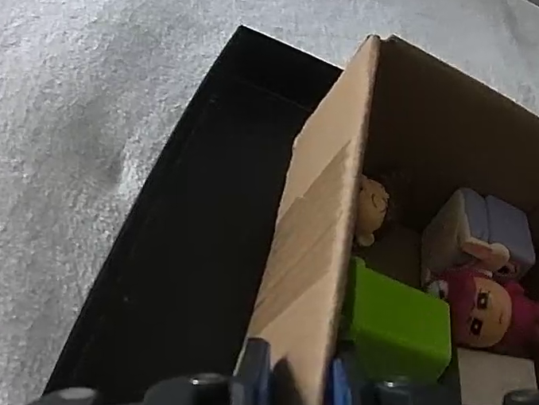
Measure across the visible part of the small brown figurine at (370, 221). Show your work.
Physical span ≈ 3.1 cm
Endpoints: (367, 246), (376, 181)
Span in pixels = sqrt((376 - 367)^2 + (246 - 181)^2) = 66 px
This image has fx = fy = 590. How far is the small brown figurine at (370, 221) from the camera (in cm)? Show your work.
Distance from the camera = focal length * physical span / span in pixels = 590 * 3.1 / 66 = 27.7 cm
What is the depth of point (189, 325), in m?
0.235
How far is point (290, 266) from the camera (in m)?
0.191
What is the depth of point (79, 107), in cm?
29.2
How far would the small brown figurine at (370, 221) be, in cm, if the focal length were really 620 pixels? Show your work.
Distance from the camera = focal length * physical span / span in pixels = 620 * 3.1 / 66 = 29.1 cm
